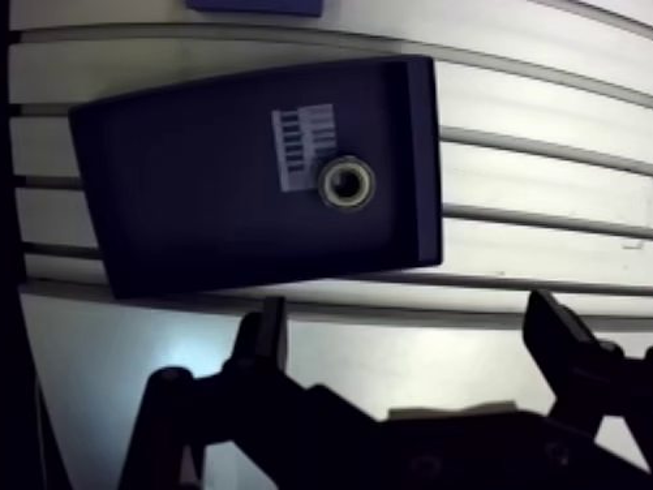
- Tell me the actual length of the white printed label near (304, 127).
[A] 28 mm [B] 49 mm
- B
- How much jaw opening does the white printed label near (304, 127) require?
[A] 17 mm [B] 71 mm [C] 35 mm [D] 9 mm
- C
- Would you mind estimating how wide the dark tray near (215, 220) is?
[A] 127 mm [B] 44 mm [C] 75 mm
- A
